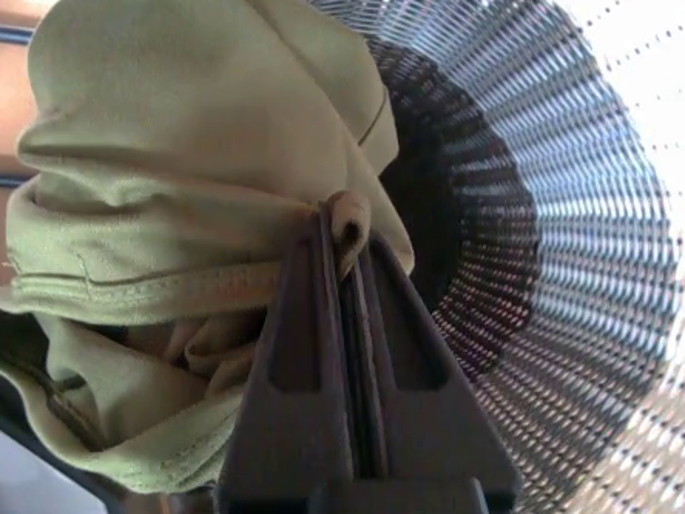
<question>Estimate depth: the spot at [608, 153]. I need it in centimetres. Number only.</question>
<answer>39.3</answer>
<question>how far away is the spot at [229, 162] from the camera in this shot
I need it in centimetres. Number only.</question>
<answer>14.3</answer>
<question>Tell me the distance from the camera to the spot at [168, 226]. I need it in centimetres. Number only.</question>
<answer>13.4</answer>
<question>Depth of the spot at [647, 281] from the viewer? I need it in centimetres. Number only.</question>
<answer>40.9</answer>
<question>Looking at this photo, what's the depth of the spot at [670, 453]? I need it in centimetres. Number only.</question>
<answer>36.3</answer>
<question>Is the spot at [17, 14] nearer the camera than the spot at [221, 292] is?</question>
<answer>No.</answer>
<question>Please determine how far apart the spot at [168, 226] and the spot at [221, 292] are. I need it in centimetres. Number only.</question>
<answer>2.3</answer>
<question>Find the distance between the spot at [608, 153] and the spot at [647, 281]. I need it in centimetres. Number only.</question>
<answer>10.6</answer>
